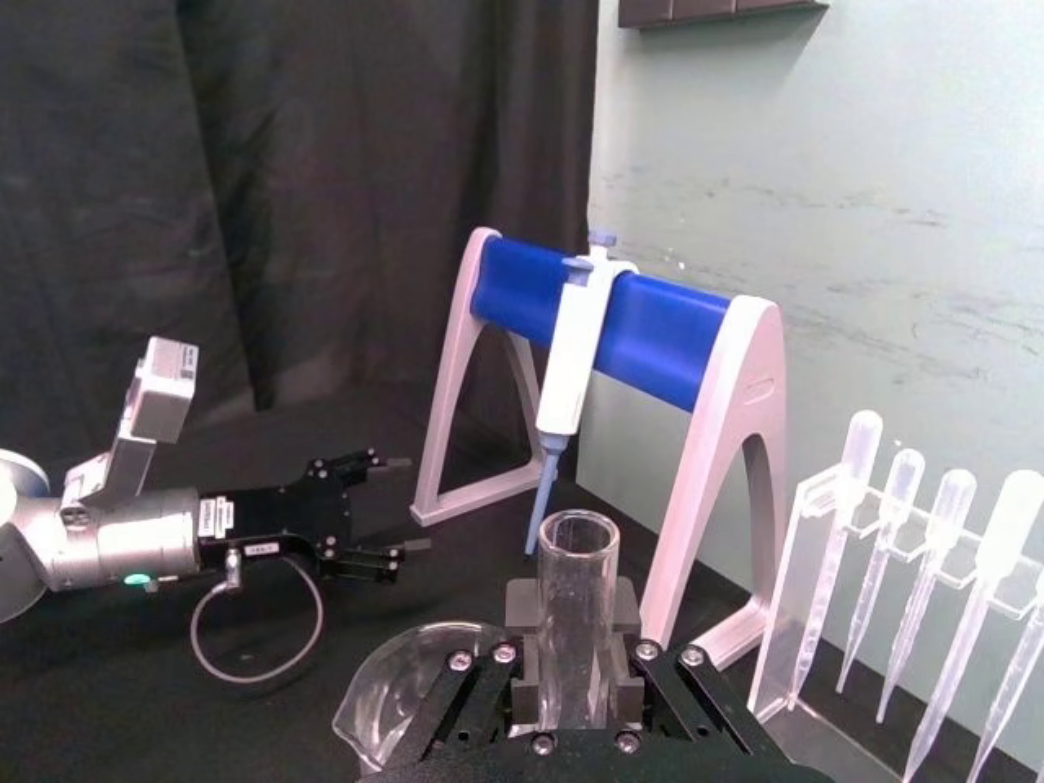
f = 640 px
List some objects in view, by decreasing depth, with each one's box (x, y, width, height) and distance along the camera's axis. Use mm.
- white and blue micropipette: [525, 233, 111, 322], 414 mm
- clear acrylic rack: [749, 460, 295, 323], 346 mm
- clear plastic pipette: [788, 409, 95, 301], 317 mm
- clear glass beaker: [333, 622, 173, 153], 316 mm
- clear plastic pipette: [837, 449, 88, 244], 311 mm
- clear plastic pipette: [876, 470, 101, 253], 293 mm
- clear plastic pipette: [904, 470, 140, 313], 270 mm

